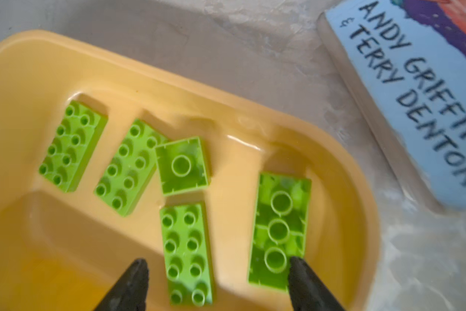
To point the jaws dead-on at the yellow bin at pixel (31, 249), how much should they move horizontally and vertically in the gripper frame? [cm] You'd move 15.2cm left and 7.8cm down.
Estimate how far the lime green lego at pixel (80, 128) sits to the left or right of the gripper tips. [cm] 11.4cm left, more or less.
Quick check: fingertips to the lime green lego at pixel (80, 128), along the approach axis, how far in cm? That'd be 12.1cm.
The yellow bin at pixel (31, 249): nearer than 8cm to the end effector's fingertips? No
